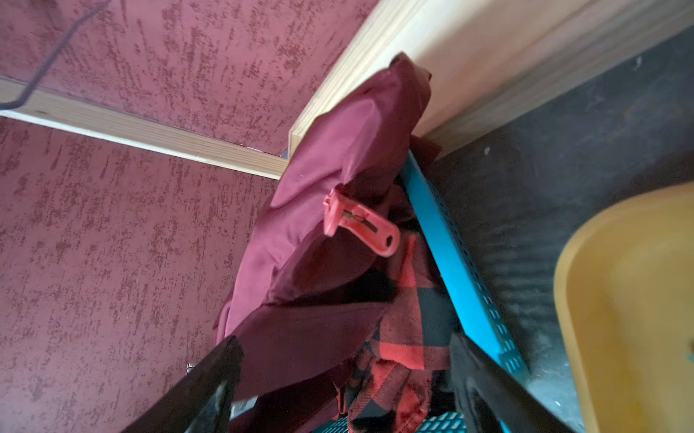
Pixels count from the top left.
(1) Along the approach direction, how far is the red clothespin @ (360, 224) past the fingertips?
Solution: Approximately 5.1 centimeters.
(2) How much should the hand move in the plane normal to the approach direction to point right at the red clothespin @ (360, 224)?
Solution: 0.8 centimeters right; 2.4 centimeters up.
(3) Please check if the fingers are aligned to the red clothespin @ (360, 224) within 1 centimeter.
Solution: No.
